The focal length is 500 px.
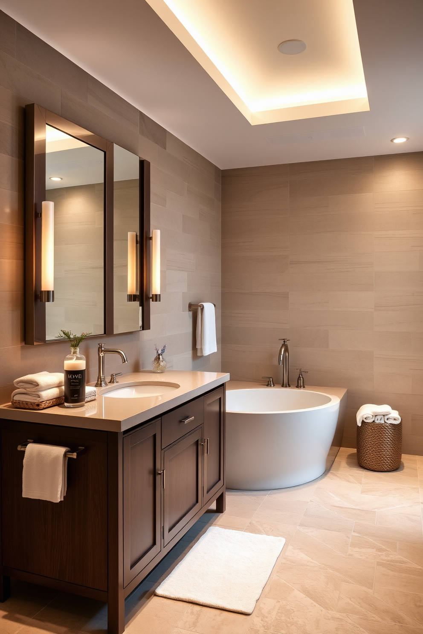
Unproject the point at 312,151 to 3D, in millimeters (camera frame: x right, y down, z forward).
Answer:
(800, -1315, 3996)

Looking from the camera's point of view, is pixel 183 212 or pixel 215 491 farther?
pixel 183 212

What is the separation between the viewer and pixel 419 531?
9.00ft

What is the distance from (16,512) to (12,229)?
1.17 metres

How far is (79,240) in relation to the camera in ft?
8.18

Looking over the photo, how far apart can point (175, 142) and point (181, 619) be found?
9.54ft

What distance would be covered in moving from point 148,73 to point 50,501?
2.11 meters

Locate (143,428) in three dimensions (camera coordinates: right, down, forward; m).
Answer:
(-0.27, 0.45, 2.02)

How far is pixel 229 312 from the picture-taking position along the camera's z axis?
4598mm

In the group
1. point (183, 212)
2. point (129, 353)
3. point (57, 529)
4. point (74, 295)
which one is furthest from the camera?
point (183, 212)

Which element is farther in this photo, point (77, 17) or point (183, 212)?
point (183, 212)

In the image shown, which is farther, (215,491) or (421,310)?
(421,310)

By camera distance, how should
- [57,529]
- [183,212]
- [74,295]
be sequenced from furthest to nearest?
[183,212]
[74,295]
[57,529]

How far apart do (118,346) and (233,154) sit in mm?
2023

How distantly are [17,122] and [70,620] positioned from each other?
2.04 metres

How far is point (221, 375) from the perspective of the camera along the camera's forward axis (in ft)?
9.31

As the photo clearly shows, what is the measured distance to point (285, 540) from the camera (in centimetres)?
264

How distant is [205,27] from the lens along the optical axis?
2625 mm

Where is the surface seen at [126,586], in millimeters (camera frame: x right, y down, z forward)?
(-325, 1026, 1916)

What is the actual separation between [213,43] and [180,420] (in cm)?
205

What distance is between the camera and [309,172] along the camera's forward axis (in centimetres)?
431

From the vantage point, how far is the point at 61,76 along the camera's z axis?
2402 mm

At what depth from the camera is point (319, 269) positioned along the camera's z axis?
14.1ft
